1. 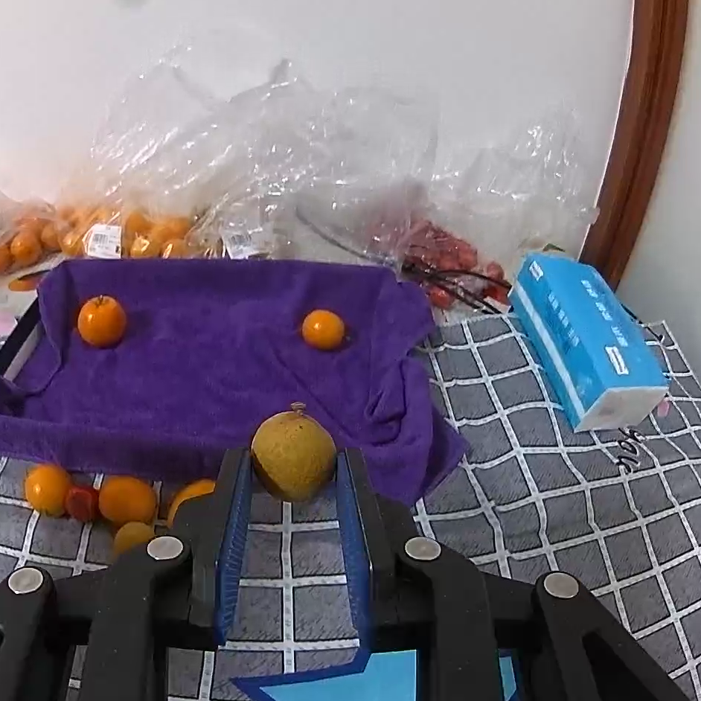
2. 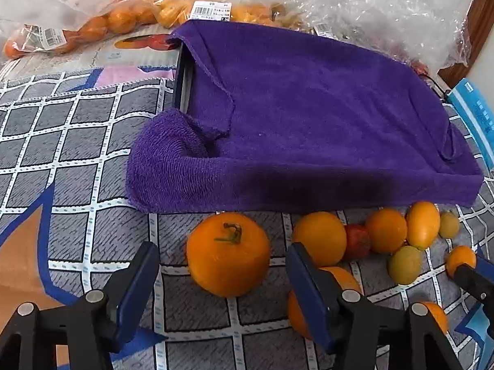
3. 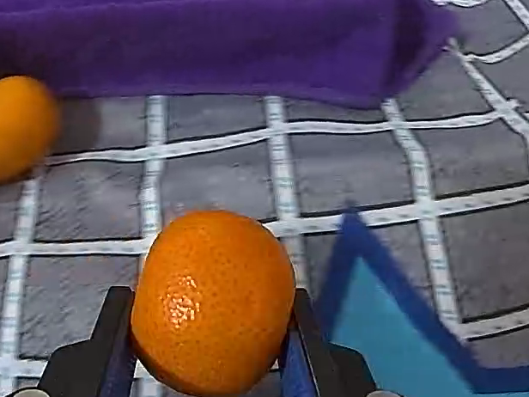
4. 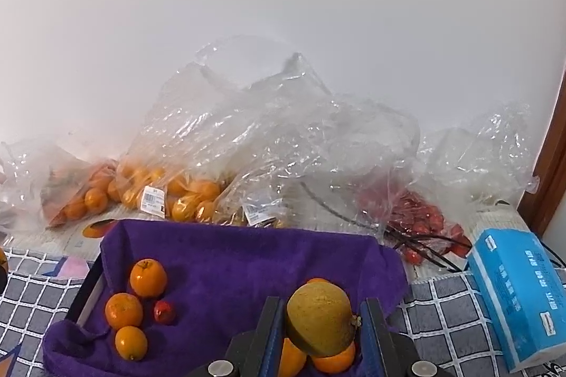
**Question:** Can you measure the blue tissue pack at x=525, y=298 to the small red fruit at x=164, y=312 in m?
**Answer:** About 0.357 m, straight-line.

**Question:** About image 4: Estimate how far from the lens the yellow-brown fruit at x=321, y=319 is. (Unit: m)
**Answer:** 0.109 m, roughly.

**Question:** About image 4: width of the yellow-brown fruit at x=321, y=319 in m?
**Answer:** Roughly 0.027 m.

